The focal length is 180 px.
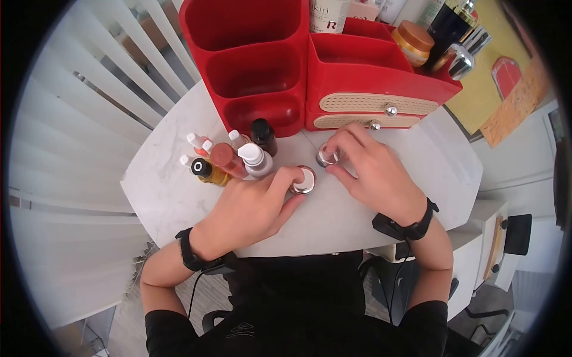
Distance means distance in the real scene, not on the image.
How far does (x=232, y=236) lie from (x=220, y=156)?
0.321 ft

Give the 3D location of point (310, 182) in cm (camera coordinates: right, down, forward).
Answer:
(2.9, -0.2, 26.4)

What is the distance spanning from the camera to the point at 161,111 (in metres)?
0.535

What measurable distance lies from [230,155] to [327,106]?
135 mm

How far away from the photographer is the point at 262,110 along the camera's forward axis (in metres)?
0.288

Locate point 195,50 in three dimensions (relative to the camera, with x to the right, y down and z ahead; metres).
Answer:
(-0.101, -0.142, 0.137)

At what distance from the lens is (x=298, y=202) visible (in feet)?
0.847

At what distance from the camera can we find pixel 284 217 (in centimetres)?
24.5

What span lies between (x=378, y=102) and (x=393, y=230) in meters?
0.192

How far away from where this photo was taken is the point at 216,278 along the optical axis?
39.37 inches

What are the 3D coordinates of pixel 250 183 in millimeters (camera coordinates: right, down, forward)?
(-48, 0, 219)

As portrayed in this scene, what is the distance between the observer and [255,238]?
0.729 feet

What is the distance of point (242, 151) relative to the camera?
19.8cm

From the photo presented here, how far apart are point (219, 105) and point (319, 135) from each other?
6.68 inches

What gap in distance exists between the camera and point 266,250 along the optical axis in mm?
289

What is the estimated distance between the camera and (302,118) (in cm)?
27.9

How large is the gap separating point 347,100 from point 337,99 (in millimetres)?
14
